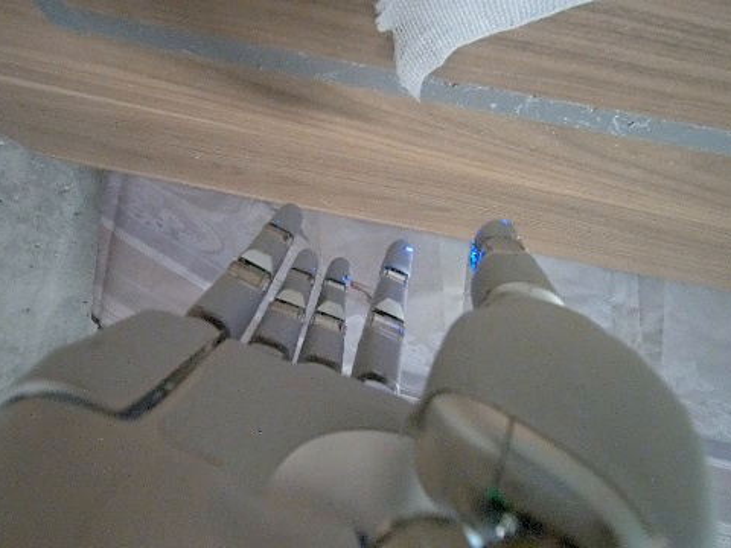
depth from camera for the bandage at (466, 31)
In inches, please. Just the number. 6.5
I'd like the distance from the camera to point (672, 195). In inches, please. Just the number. 11.3
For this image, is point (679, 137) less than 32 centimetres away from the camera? yes
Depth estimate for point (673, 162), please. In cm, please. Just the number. 24.3
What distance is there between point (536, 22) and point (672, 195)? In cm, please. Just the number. 21.3
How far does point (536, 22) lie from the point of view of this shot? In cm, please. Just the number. 15.8
